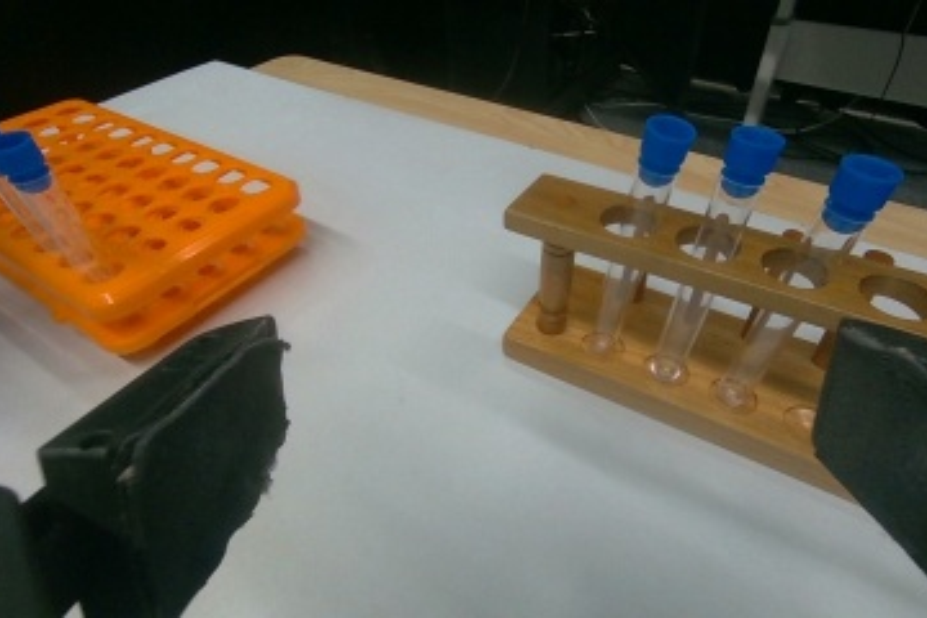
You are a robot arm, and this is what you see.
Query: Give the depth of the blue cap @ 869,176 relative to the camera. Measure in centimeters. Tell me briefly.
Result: Its depth is about 15.6 cm.
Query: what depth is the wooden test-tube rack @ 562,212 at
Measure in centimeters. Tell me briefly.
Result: Roughly 21.7 cm.
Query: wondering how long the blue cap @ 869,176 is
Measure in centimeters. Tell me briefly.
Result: My estimate is 2.2 cm.
